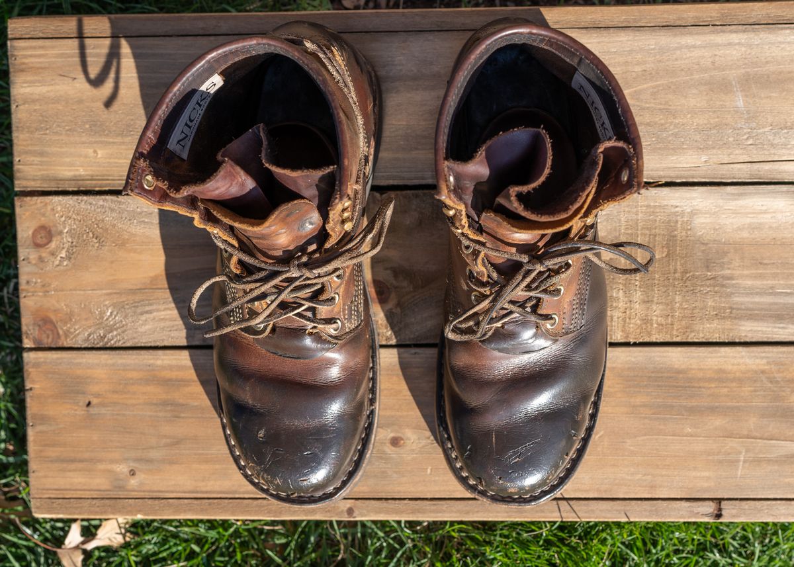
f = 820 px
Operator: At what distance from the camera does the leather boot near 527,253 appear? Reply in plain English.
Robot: That's 0.490 metres.
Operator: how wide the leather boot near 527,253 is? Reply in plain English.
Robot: Somewhere near 0.125 metres.
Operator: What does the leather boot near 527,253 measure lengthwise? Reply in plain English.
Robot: It's about 0.300 metres long.
